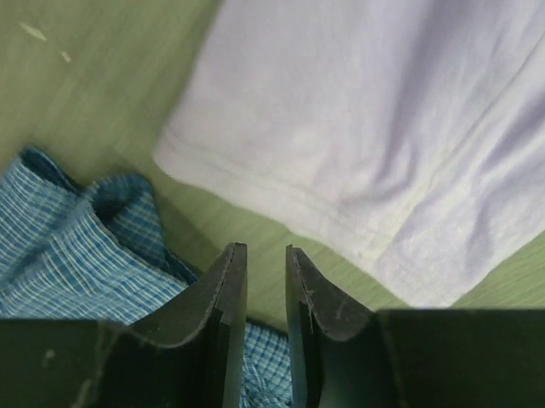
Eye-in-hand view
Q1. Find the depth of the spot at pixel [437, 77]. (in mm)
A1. Depth: 185 millimeters.

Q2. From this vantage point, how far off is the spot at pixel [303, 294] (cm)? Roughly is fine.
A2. 9 centimeters from the camera.

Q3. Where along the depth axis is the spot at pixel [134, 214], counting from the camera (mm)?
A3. I'd say 231 millimeters.

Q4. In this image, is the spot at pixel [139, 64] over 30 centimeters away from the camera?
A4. No.

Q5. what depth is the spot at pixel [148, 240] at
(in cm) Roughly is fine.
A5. 24 centimeters, roughly.

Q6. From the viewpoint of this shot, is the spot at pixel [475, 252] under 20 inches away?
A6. Yes.

